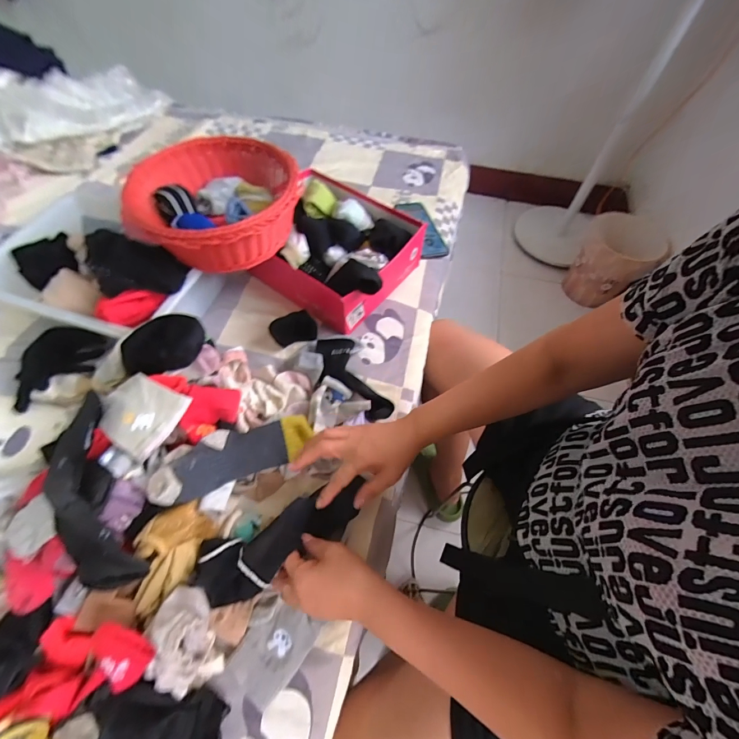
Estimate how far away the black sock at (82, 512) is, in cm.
40.0
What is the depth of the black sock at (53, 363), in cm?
58.9
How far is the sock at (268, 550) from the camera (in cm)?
44.5
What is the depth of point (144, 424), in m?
0.45
